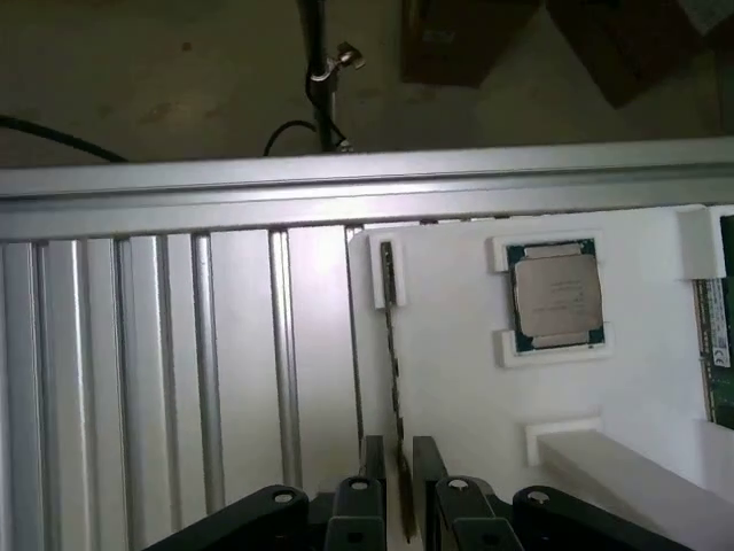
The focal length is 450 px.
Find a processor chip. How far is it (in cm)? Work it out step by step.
Location: (556, 287)
Edge pixels: (551, 243), (561, 347)
Size in pixels = √((561 - 551)² + (347 - 243)²) = 104 px
Physical size ≈ 5.2 cm
Distance from the camera = focal length · physical size / size in pixels = 450 · 5.2 / 104 = 22.5 cm
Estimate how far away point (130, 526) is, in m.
0.225
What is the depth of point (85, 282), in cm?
23.0
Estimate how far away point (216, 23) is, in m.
1.123
